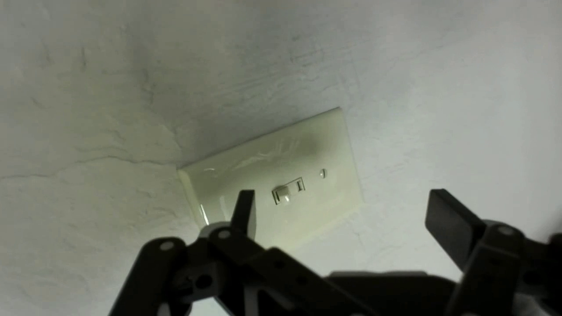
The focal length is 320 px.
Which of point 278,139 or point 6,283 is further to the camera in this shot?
point 278,139

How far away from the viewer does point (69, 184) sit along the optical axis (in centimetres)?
15.8

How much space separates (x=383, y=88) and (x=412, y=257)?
0.519ft

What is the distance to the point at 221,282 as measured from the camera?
0.12 m

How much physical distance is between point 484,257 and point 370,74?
18.4 cm

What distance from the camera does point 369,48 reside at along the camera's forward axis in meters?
0.25

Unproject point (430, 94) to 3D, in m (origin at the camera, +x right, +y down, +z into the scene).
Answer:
(0.133, -0.058, 0.289)

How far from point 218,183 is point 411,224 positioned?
0.19 m

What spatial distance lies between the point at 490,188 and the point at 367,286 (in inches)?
13.13

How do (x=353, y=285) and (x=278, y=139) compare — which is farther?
(x=278, y=139)

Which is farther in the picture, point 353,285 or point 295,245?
point 295,245

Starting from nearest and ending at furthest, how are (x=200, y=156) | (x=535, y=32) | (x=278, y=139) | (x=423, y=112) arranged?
(x=200, y=156), (x=278, y=139), (x=423, y=112), (x=535, y=32)

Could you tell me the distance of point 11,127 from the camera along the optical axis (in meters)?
0.14

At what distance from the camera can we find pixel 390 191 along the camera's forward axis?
10.78 inches

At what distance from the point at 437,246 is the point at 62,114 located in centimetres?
32.2

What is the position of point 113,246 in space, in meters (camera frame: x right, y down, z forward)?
(-0.089, 0.046, 0.170)

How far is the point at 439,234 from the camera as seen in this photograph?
0.15 m

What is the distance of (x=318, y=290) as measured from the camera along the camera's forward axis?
0.261 ft

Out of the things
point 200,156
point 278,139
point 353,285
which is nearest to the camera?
point 353,285

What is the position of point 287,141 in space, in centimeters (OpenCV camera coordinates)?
(0.3, -1.2, 21.7)

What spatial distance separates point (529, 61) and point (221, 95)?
372 mm

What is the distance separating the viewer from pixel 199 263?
11.0 centimetres

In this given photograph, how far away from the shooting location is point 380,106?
0.26 metres
